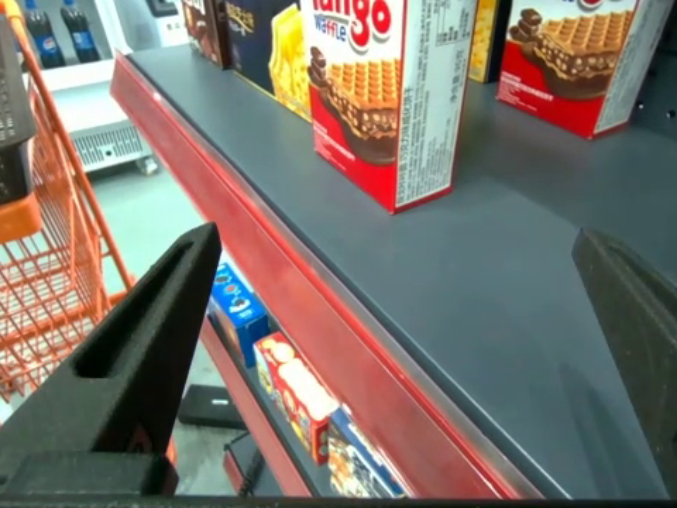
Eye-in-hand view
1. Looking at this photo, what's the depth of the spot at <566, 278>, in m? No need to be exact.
0.23 m
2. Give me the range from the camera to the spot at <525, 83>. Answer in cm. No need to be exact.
39 cm
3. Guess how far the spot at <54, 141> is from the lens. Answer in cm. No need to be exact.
62 cm
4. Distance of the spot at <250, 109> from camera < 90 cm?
yes
